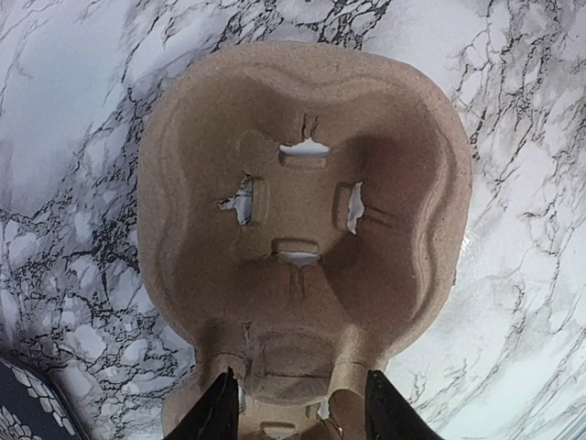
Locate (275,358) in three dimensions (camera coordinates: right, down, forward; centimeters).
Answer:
(-0.7, 4.1, 8.9)

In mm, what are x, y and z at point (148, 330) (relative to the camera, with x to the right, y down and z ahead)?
(-77, 54, 141)

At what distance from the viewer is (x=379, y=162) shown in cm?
11.2

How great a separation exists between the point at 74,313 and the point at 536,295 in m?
0.271

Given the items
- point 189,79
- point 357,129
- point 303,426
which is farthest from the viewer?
point 303,426

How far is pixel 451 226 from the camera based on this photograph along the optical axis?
0.291ft

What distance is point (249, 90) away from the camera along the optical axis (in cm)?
8.6

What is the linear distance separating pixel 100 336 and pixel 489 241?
8.51 inches

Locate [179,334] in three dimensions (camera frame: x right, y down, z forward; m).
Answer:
(-0.040, 0.036, 0.095)

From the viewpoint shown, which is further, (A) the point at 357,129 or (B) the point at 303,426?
(B) the point at 303,426

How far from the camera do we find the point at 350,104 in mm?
88

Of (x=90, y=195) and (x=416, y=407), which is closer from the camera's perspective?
(x=90, y=195)

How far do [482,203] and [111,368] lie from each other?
8.76 inches

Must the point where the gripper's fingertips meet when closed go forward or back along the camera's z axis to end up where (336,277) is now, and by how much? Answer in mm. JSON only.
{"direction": "forward", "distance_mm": 30}

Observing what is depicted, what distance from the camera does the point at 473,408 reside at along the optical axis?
0.161 metres

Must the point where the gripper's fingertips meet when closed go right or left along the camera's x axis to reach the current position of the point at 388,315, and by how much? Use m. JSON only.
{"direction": "right", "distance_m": 0.029}

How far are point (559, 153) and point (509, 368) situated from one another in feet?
0.455

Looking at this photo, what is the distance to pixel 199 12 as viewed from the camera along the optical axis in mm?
114

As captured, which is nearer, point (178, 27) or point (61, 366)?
point (178, 27)

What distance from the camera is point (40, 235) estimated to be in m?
0.129

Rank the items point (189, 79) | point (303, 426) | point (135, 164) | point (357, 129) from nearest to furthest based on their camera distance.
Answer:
point (189, 79) < point (357, 129) < point (135, 164) < point (303, 426)

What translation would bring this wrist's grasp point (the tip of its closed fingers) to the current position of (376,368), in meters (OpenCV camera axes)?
(0.025, -0.005, 0.001)

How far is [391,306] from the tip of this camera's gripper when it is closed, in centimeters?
4.0

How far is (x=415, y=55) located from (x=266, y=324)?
129 mm

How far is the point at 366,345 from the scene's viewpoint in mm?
96

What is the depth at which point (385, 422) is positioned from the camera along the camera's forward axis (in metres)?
0.067

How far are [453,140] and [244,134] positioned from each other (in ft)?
0.238
